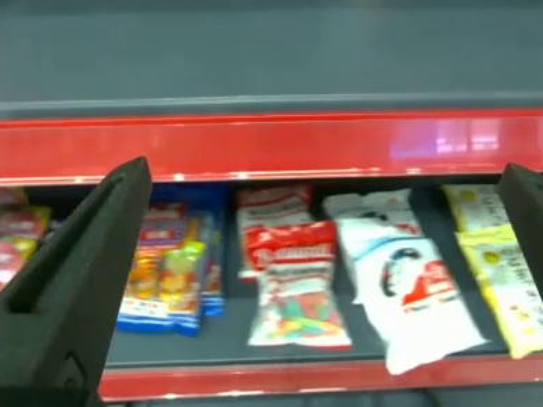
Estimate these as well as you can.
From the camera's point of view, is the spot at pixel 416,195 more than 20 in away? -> yes
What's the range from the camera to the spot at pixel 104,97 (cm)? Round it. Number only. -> 26
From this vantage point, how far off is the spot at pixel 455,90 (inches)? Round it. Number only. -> 10
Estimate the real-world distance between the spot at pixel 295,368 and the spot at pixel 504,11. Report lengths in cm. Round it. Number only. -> 41
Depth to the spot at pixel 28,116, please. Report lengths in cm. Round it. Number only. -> 25
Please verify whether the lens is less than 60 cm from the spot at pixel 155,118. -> yes
